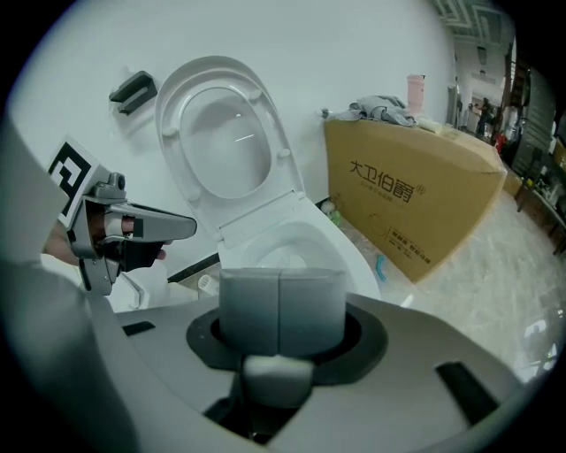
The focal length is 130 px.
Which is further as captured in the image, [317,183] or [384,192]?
[317,183]

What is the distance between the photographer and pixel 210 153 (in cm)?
36.3

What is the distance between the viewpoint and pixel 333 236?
1.208 feet

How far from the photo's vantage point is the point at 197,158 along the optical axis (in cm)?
34.8

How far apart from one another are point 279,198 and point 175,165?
1.153 ft

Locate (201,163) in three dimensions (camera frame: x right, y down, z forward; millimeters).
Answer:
(-264, -185, 357)

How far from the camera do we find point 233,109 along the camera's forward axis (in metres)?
0.333

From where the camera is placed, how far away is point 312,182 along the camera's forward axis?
87.8cm

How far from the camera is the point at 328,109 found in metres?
0.541

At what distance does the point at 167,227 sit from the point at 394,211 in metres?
0.737

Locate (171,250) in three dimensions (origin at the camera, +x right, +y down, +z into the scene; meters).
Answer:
(-0.782, 0.194, 0.737)

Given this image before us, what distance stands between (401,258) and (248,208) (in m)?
0.792

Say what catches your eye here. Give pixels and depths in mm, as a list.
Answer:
- bowl (293,249): 546 mm

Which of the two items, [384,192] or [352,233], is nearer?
[384,192]

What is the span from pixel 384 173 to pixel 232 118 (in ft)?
2.022

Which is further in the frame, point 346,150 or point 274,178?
point 346,150

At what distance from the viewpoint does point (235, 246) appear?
0.428m

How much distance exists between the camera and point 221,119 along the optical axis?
33.3 centimetres
